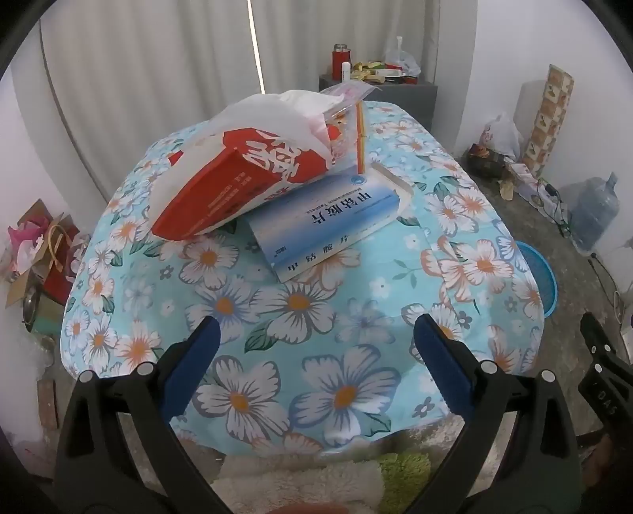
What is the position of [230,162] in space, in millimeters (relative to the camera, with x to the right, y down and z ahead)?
(-58, -59, 144)

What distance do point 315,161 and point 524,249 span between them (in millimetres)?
726

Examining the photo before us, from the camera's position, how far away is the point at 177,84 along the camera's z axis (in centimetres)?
78.4

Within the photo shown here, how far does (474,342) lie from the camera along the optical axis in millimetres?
164

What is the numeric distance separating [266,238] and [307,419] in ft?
0.48

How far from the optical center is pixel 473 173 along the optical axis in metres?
1.08

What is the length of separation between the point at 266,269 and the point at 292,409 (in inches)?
4.79

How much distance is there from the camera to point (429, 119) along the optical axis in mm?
1090

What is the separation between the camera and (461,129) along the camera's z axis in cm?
106.5

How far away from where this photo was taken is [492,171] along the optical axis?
38.94 inches

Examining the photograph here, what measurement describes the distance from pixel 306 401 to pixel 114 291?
0.24m

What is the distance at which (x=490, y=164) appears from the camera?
97.4 cm

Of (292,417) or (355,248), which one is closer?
(292,417)

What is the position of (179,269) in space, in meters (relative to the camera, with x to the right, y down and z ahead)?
(-0.141, 0.017, 0.220)

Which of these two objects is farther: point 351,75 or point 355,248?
point 351,75

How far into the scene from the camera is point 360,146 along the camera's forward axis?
0.740 ft

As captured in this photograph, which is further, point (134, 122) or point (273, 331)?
point (134, 122)
